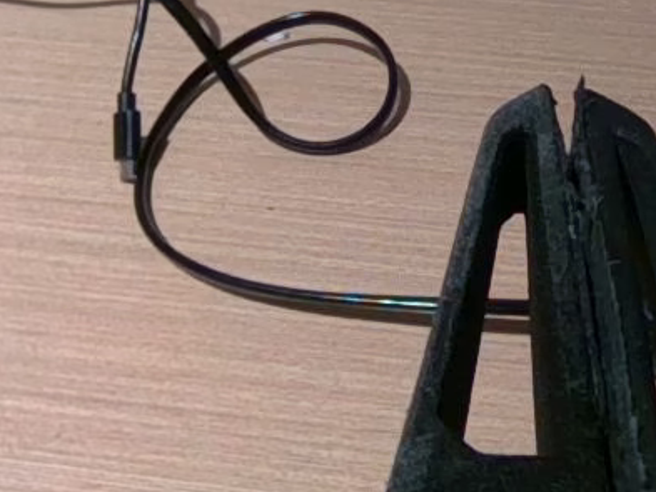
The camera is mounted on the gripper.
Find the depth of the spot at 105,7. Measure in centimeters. 41.9 centimeters.
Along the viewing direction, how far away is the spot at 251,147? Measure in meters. 0.356 meters.
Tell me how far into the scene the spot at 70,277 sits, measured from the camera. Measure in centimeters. 32.5 centimeters.
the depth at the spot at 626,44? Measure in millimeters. 379 millimeters.
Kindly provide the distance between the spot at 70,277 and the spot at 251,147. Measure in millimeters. 71 millimeters.
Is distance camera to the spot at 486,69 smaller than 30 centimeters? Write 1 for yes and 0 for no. 0
